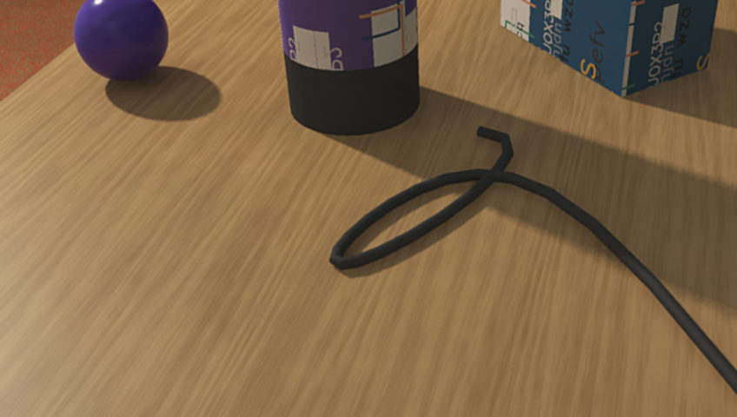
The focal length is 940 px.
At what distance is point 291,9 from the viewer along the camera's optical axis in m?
0.488

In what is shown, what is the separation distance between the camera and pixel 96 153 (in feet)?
1.698

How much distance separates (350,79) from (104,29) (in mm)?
158

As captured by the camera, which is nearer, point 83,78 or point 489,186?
point 489,186

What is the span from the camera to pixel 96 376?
37.4cm

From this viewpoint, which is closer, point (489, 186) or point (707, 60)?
point (489, 186)

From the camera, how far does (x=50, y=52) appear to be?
2.718 metres

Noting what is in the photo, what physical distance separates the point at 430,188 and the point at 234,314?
12.3 cm

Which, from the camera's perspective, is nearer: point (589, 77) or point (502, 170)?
point (502, 170)

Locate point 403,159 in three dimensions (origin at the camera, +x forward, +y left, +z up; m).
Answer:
(0.494, -0.019, 0.026)

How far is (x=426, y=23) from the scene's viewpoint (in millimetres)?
634

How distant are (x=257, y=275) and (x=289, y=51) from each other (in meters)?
0.144

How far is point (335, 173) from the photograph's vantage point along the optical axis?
0.487 metres

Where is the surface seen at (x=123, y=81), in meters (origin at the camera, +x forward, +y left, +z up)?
(0.580, 0.151, 0.079)

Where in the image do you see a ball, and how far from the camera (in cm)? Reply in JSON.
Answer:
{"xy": [121, 37], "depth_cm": 55.0}

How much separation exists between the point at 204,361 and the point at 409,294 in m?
0.091

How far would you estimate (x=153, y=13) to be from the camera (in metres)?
0.563

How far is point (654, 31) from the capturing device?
521 millimetres
